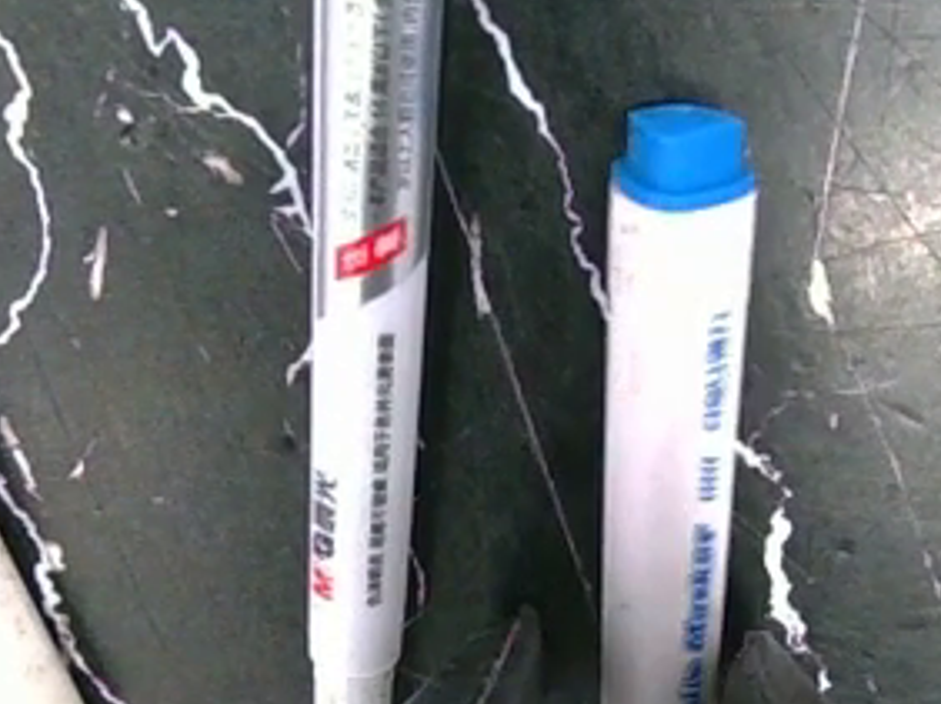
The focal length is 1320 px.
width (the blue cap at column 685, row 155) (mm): 11
